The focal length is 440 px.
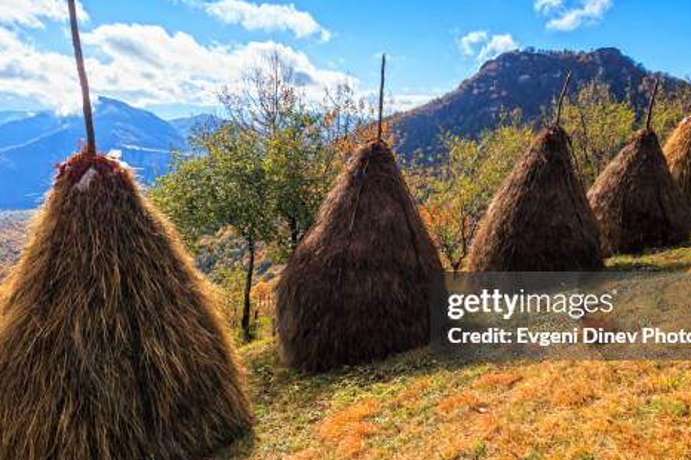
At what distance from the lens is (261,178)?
1704cm

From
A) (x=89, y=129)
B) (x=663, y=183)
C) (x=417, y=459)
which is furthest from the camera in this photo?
(x=663, y=183)

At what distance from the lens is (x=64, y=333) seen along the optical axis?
591cm

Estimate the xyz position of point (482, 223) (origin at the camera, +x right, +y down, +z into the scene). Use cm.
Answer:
(427, -22, 1365)

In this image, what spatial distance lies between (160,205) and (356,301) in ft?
33.1

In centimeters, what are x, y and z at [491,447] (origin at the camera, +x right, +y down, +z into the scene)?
(164, 244, 503)

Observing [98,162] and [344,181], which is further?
[344,181]

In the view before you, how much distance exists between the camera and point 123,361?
6.07 m

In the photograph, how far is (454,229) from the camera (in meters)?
24.3

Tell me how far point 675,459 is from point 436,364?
486 centimetres

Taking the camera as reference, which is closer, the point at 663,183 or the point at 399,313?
the point at 399,313

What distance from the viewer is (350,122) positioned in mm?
24817

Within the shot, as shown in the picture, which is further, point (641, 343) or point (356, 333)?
point (356, 333)

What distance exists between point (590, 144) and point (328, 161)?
2312 centimetres

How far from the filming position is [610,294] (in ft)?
31.0

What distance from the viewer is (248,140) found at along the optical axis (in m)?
18.1

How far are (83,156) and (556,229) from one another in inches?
444

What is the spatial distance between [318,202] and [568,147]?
914 centimetres

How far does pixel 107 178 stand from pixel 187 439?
4011 millimetres

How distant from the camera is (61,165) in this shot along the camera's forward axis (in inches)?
262

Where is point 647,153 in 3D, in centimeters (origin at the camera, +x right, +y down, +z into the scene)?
(1019, -259, 1470)

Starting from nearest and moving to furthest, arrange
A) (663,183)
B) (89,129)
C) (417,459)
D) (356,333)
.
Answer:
(417,459)
(89,129)
(356,333)
(663,183)

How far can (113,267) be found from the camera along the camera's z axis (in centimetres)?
627
